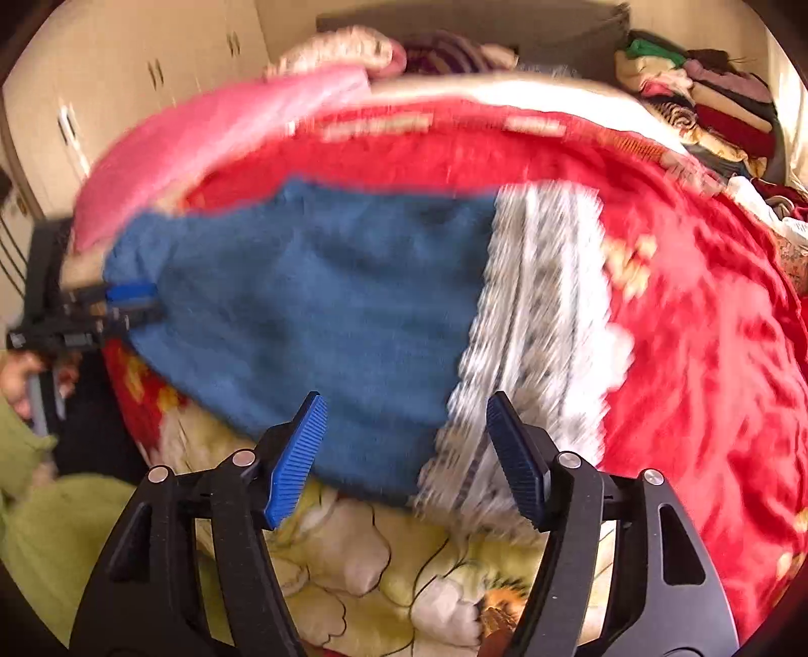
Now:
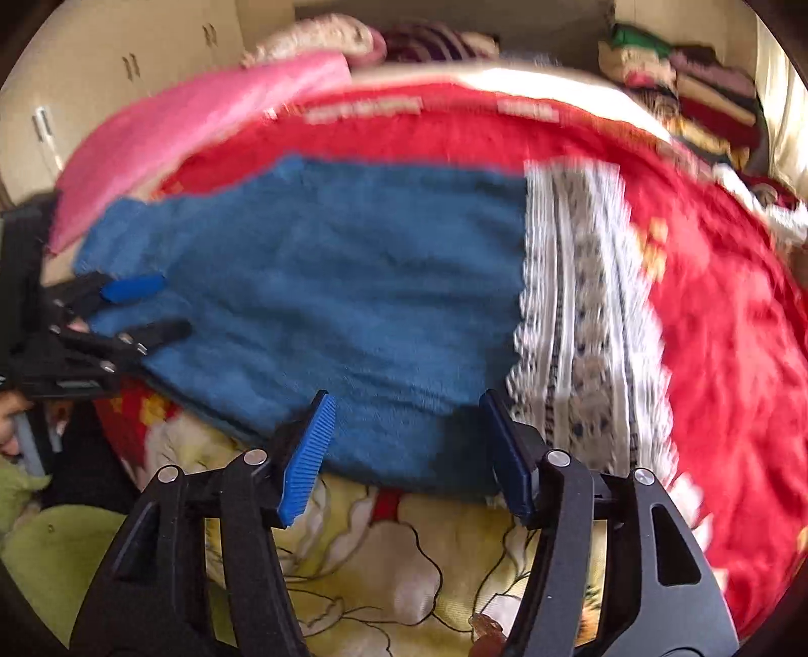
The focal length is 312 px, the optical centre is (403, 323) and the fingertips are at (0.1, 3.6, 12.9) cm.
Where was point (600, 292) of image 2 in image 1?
[553, 320]
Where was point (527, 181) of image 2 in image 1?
[497, 207]
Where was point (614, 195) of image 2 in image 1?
[587, 218]
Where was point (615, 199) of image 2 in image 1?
[588, 222]
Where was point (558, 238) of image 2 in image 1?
[521, 263]
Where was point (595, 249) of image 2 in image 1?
[555, 275]
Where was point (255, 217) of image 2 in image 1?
[264, 234]
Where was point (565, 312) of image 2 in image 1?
[515, 338]
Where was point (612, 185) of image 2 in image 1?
[587, 208]
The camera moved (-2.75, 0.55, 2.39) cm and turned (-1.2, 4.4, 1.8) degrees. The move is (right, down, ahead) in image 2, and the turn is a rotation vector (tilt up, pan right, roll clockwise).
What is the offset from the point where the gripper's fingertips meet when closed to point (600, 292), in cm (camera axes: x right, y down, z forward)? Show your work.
In image 1: (553, 320)
Lens distortion: too large to triangulate
Depth ≈ 12.4 cm
Right of the camera ≈ 9.2 cm
Down from the camera ≈ -1.5 cm
Offset = (right, down, depth) - fingertips = (9.2, -1.5, 12.4) - (0.1, 3.6, 12.9) = (9.1, -5.1, -0.5) cm
Between the fingers? no
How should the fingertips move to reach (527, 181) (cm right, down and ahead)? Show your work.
In image 1: (497, 207)
Lens distortion: too large to triangulate
Depth ≈ 18.0 cm
Right of the camera ≈ 8.3 cm
Down from the camera ≈ -9.4 cm
Offset = (right, down, depth) - fingertips = (8.3, -9.4, 18.0) - (0.1, 3.6, 12.9) = (8.2, -13.0, 5.1) cm
Between the fingers? no
